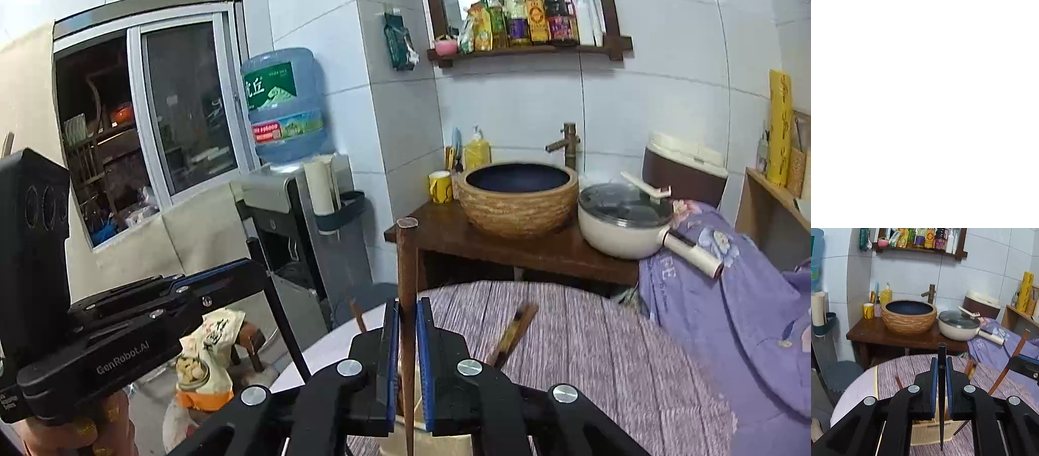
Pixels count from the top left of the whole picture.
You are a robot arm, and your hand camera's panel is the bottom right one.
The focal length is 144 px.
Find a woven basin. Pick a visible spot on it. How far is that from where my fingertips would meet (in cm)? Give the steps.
Where the fingertips would meet: pixel (942, 361), depth ≈ 13.1 cm
Woven basin: pixel (908, 316), depth ≈ 81.2 cm
Forward = object depth - fingertip depth = 81.2 - 13.1 = 68.1 cm
Right of the fingertips ≈ -19.2 cm
Down from the fingertips ≈ -7.7 cm
Distance = √(forward² + right² + down²) = √(68.1² + (-19.2)² + (-7.7)²) = 71.2 cm
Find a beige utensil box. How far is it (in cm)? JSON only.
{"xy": [928, 434], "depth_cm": 27.1}
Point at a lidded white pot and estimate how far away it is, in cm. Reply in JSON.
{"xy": [958, 325], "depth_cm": 85.7}
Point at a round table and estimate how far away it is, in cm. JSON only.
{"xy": [907, 368], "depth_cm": 60.9}
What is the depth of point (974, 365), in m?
0.324
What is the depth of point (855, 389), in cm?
43.0
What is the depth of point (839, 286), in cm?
71.1
